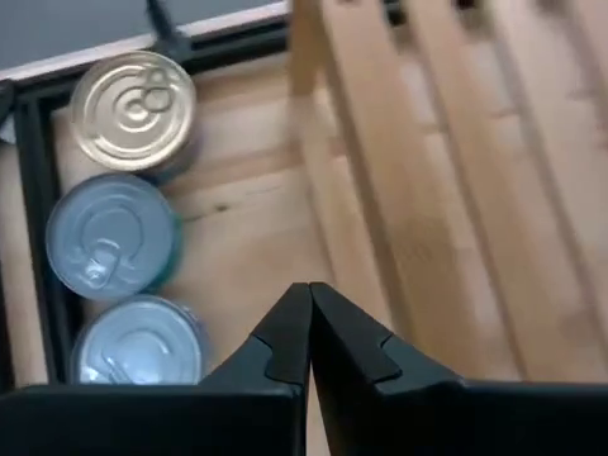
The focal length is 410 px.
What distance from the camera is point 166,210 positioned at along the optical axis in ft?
0.87

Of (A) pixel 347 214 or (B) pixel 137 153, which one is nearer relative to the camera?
(B) pixel 137 153

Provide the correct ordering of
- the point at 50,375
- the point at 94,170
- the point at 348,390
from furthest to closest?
1. the point at 94,170
2. the point at 50,375
3. the point at 348,390

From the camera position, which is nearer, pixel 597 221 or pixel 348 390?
pixel 348 390

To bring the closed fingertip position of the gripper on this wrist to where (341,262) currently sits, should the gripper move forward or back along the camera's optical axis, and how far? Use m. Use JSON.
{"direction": "forward", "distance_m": 0.187}

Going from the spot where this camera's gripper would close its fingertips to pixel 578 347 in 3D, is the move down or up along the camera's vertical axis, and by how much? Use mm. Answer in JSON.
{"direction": "down", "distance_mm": 61}

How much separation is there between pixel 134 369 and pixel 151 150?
0.14 meters

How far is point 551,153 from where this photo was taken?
1.035 feet

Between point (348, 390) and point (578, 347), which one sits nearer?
point (348, 390)

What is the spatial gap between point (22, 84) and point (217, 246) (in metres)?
0.19

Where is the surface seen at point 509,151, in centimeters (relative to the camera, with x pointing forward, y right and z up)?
(31.6, 15.2, 5.7)

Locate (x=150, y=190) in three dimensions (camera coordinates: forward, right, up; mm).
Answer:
(267, -103, 25)

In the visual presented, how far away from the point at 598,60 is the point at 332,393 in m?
0.37

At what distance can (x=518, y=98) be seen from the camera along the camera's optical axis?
1.058 feet

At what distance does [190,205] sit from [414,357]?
260 millimetres

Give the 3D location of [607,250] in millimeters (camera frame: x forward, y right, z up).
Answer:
(303, 214, -16)

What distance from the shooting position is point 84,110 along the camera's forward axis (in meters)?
0.27

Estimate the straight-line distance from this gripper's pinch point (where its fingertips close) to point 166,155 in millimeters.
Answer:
192

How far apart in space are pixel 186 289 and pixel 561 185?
0.928 ft

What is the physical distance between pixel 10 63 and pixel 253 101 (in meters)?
0.20

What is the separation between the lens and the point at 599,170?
0.31 metres

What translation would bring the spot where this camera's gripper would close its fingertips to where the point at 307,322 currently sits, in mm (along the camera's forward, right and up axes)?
(-30, -2, 2)

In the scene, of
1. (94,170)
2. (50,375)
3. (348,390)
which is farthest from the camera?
(94,170)

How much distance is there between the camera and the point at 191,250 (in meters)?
0.30

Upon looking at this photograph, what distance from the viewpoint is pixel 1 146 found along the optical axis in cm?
30.3

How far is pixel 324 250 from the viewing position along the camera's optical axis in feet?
0.98

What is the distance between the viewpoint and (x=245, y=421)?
0.112 ft
